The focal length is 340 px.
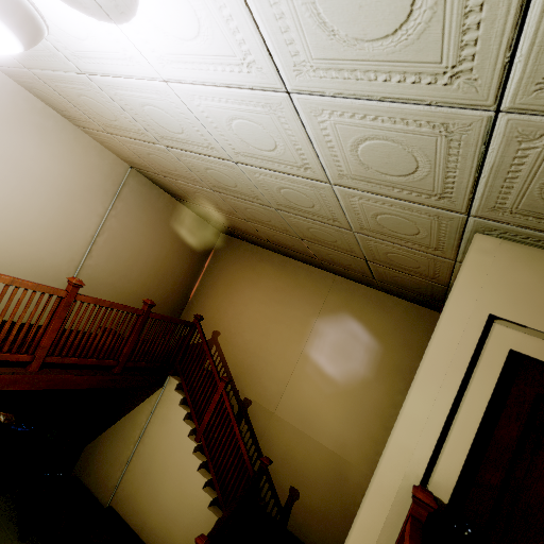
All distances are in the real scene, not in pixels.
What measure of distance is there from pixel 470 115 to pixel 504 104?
5.4 inches

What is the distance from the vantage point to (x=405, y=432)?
2286mm

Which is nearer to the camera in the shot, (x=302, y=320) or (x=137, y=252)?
(x=137, y=252)

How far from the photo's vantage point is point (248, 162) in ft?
10.1

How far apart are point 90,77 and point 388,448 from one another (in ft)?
12.0

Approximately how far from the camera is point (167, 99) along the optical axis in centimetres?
258

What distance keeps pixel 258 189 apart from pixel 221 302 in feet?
13.3

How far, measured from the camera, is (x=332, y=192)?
114 inches

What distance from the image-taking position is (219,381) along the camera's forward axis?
5213 millimetres

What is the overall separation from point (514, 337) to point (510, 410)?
463mm

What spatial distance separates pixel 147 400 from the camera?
5558mm

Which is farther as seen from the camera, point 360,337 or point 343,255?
point 360,337

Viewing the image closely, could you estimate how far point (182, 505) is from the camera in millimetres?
4832

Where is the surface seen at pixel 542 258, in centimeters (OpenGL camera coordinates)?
(176, 8, -228)

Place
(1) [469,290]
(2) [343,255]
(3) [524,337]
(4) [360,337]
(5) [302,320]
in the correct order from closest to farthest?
(3) [524,337] → (1) [469,290] → (2) [343,255] → (4) [360,337] → (5) [302,320]

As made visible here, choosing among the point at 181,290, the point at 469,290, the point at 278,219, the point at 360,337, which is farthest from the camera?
the point at 181,290

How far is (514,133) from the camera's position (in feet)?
4.86

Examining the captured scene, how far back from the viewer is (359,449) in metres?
5.51

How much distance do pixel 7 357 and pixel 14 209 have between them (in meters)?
1.98

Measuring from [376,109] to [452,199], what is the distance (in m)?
0.85

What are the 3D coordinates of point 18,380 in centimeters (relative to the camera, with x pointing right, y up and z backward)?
(-266, -114, -345)

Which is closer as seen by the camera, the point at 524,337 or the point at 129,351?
the point at 524,337

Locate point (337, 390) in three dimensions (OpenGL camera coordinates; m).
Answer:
(1.12, -2.06, -5.89)
